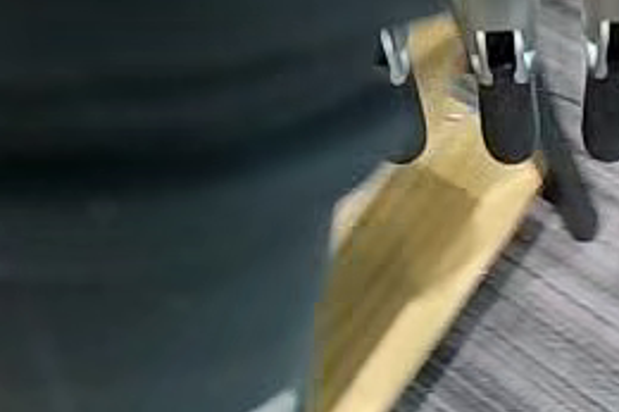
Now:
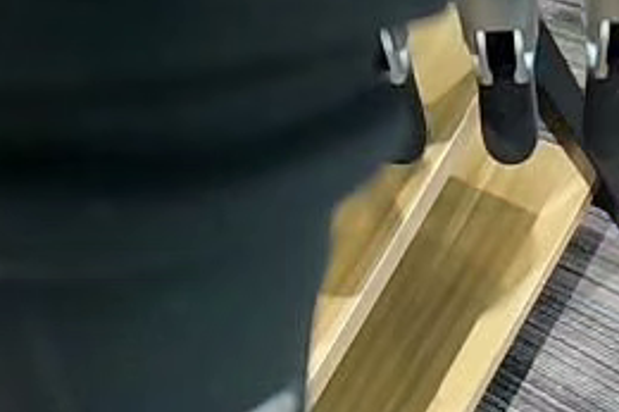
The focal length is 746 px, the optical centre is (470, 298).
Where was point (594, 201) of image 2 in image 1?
[542, 193]
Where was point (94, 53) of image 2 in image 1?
on the gripper
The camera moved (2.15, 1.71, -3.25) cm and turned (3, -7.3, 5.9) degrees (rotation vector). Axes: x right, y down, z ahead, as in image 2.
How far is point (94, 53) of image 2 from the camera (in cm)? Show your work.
Same point in image 1: it moves with the camera, so can't triangulate
Estimated depth ≈ 3.9 cm
